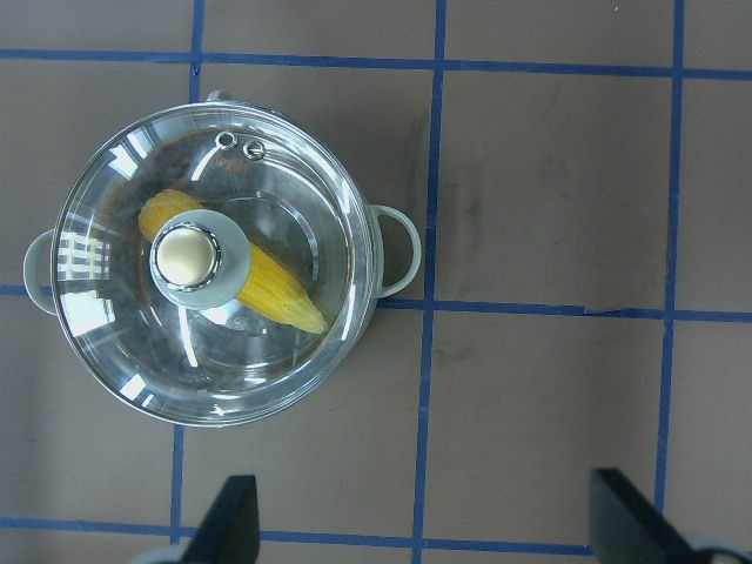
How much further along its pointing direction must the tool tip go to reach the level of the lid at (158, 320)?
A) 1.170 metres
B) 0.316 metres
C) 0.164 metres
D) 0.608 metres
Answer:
B) 0.316 metres
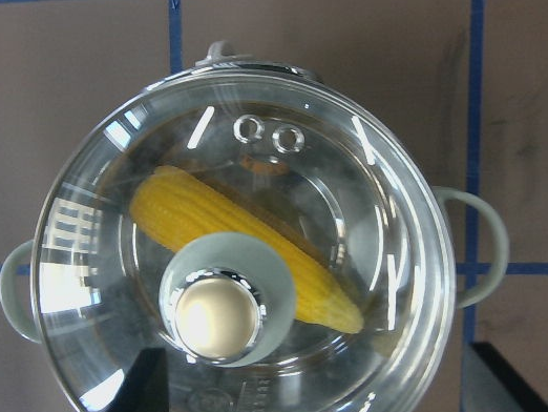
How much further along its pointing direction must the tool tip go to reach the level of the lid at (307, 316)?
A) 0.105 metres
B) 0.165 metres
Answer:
B) 0.165 metres
